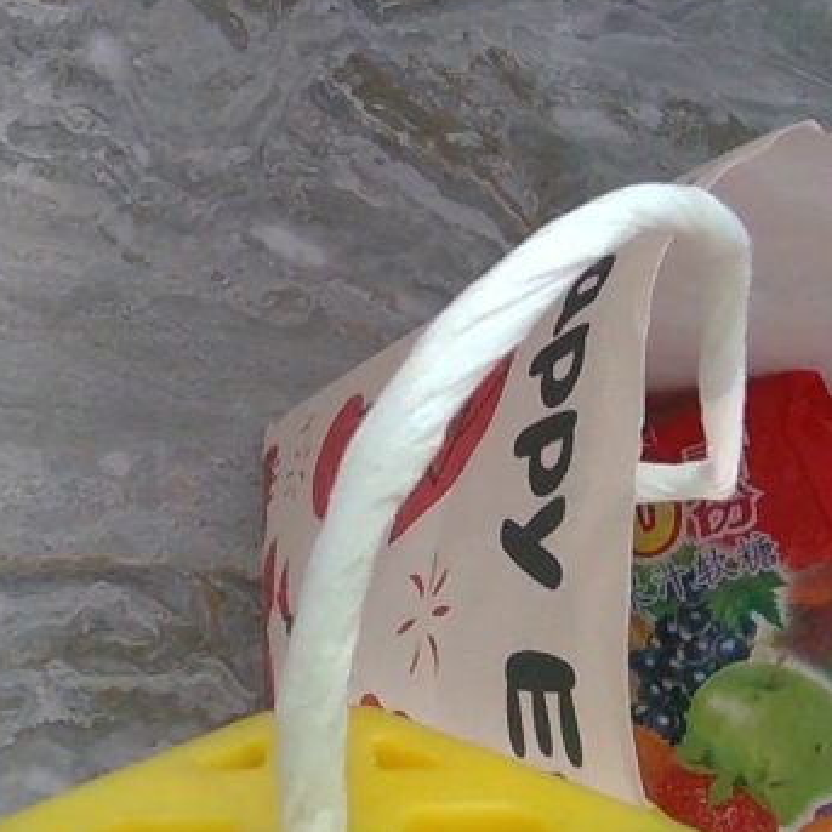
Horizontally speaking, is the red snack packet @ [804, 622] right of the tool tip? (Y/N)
Y

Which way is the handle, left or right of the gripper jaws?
Right

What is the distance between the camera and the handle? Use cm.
Approximately 7.4 cm

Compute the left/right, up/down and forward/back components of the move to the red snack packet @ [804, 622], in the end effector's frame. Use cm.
Right: 11.5 cm / down: 7.0 cm / forward: 10.9 cm

